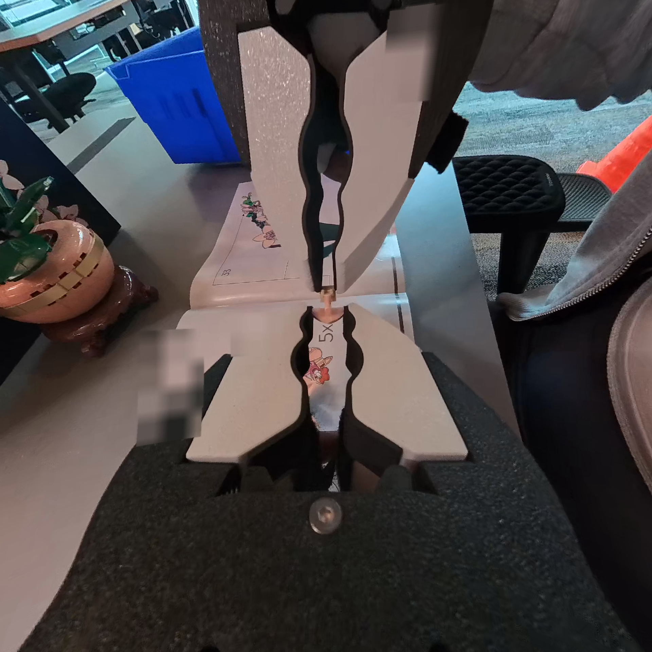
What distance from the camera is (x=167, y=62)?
0.27 meters

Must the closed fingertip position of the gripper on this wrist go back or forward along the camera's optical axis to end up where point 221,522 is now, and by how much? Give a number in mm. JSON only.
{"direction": "back", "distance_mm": 95}

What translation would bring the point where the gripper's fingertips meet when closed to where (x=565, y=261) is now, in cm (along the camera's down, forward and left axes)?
(-22.6, 86.0, -87.9)

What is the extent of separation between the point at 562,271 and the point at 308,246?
123.1 cm

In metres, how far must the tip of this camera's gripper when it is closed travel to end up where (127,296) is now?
0.18

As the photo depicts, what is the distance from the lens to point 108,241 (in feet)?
1.01

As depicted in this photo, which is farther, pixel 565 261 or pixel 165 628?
pixel 565 261

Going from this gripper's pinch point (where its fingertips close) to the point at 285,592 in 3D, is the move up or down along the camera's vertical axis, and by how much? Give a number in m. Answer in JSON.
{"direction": "down", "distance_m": 0.049}

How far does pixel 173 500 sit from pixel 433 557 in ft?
0.16

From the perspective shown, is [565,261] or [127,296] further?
[565,261]

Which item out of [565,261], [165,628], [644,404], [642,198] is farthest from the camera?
[565,261]

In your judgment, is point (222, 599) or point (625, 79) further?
point (625, 79)

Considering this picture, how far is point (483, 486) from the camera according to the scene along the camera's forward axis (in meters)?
0.06

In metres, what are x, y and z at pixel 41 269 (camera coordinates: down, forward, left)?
(-0.036, 0.173, 0.180)

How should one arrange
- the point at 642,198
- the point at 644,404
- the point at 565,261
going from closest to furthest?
the point at 644,404, the point at 642,198, the point at 565,261

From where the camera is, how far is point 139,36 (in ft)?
7.81

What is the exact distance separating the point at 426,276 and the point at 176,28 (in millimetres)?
4203

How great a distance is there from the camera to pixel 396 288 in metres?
0.20

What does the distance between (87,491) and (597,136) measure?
7.215ft

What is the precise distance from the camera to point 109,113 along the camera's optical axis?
614 millimetres

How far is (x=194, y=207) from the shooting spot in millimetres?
324

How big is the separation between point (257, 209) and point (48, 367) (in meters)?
0.23

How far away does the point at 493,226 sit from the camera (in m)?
0.30

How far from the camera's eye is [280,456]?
7.0 centimetres

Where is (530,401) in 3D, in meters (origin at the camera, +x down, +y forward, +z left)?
(0.062, 0.225, -0.168)

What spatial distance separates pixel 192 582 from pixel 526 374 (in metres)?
0.28

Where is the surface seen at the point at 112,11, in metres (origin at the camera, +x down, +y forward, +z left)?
(-2.208, 1.918, 1.499)
